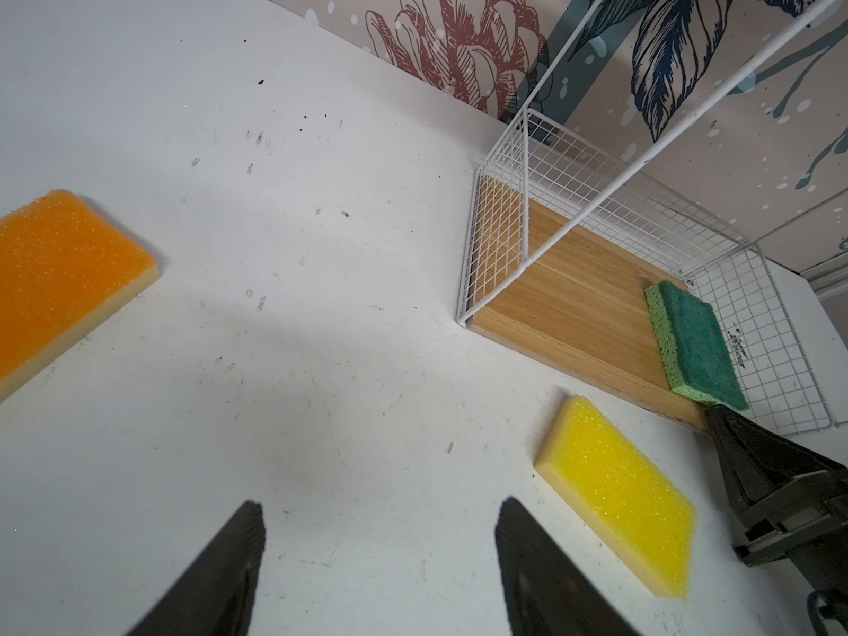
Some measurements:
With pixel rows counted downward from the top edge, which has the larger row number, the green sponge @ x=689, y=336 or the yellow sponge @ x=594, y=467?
The yellow sponge

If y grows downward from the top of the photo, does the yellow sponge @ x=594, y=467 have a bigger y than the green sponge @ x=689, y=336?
Yes

